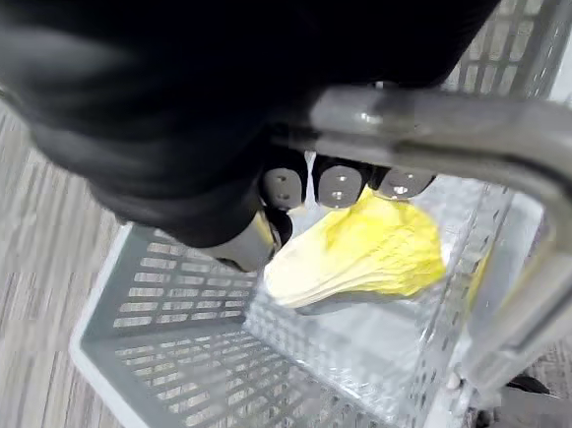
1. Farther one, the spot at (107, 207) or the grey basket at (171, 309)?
The grey basket at (171, 309).
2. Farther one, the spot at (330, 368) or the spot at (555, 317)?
The spot at (330, 368).
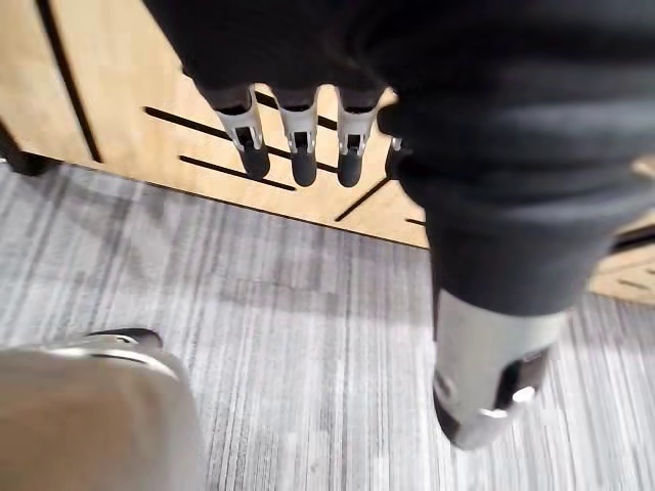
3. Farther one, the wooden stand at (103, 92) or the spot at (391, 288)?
The spot at (391, 288).
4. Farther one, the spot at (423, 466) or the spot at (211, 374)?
The spot at (423, 466).
